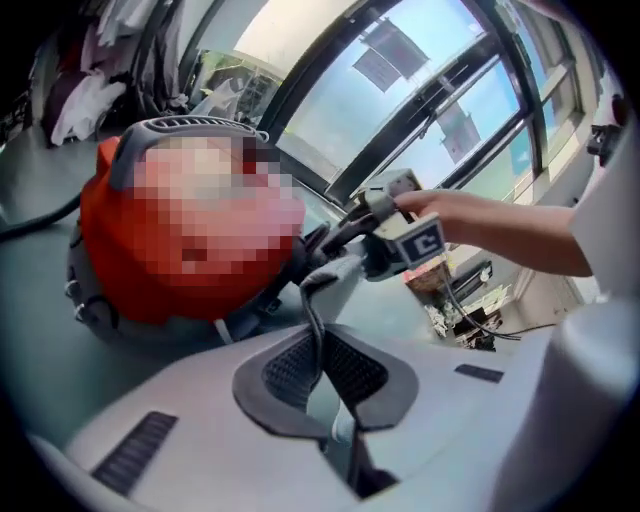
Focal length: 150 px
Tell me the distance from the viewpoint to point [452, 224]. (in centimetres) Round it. 14 cm.
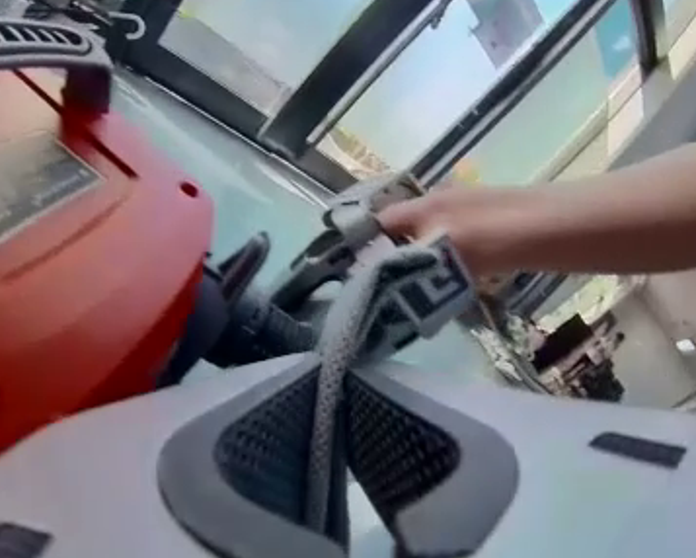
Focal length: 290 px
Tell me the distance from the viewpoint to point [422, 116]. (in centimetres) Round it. 133 cm.
